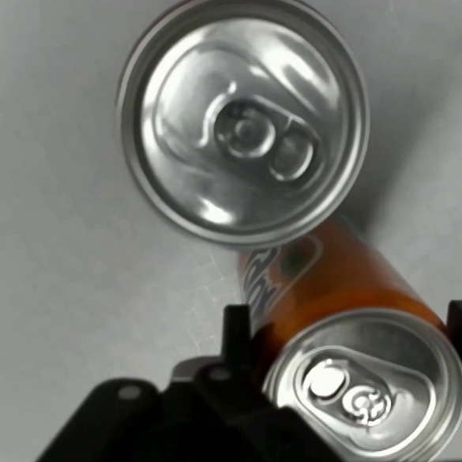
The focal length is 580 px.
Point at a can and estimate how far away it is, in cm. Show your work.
Position in the image: (245, 115)
Endpoints: (118, 122), (368, 122)
Size in pixels = 368 - 118 = 250 px
Physical size ≈ 5.3 cm
Distance = focal length × physical size / size in pixels = 580 × 5.3 / 250 = 12.3 cm
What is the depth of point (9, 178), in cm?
22.6
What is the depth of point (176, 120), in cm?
12.2
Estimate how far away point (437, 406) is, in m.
0.15
